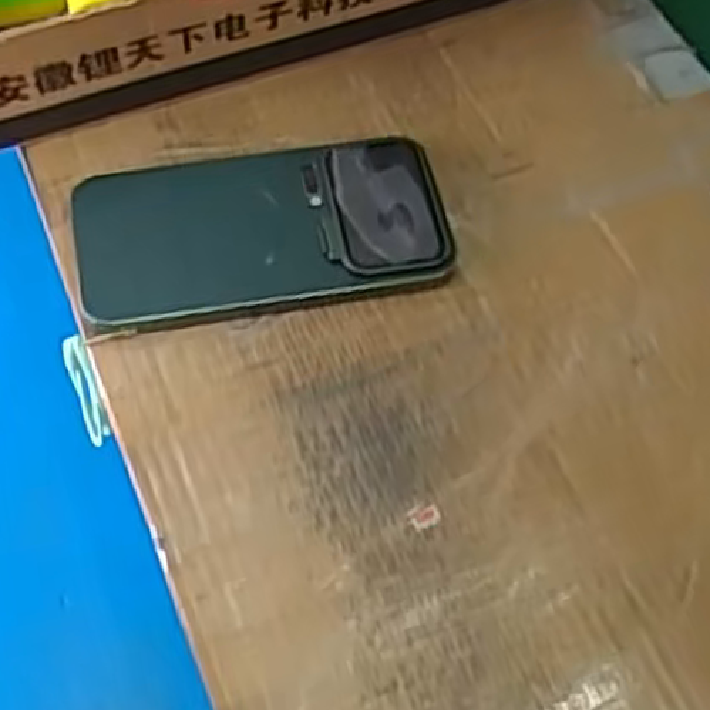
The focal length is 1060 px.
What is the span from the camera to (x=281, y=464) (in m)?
0.42

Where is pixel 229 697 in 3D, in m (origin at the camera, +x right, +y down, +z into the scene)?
(-0.045, 0.120, 0.381)

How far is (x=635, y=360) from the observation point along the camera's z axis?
1.494ft

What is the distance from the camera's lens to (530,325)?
466mm

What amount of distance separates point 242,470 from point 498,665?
12.0 cm

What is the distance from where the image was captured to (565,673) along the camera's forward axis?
393 mm

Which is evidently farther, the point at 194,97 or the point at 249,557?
the point at 194,97

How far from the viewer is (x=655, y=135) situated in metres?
0.52

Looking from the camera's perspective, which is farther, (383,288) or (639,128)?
(639,128)

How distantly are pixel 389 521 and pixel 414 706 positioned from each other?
0.07 m

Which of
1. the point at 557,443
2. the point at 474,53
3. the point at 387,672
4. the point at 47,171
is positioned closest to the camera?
the point at 387,672

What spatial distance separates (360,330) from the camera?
1.496 ft

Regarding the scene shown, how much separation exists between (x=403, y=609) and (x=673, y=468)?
124 millimetres

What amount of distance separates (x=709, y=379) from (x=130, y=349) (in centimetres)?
24.4

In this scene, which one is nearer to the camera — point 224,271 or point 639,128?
point 224,271

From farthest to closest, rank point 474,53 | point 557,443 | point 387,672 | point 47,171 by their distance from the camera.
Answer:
1. point 474,53
2. point 47,171
3. point 557,443
4. point 387,672

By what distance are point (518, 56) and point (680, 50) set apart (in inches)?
3.30

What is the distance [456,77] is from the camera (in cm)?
52.7

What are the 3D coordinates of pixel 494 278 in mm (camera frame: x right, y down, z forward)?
(62, -35, 476)

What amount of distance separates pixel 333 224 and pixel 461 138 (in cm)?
8.8

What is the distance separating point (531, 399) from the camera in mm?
446

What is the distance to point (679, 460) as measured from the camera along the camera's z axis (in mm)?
436

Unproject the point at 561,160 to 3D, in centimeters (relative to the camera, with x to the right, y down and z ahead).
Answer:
(9.8, -9.4, 50.8)
